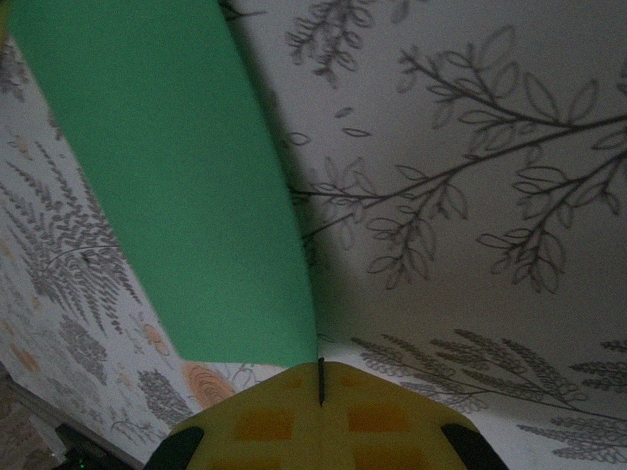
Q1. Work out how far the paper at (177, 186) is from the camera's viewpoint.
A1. 0.111 meters.

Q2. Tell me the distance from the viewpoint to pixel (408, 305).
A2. 0.086 meters.

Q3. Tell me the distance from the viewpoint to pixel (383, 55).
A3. 0.065 meters.

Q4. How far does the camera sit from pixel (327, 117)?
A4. 0.076 meters.

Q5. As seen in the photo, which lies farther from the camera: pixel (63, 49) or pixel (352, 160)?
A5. Pixel (63, 49).

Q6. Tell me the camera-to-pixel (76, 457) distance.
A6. 0.396 meters.

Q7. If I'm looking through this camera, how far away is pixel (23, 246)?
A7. 0.225 meters.

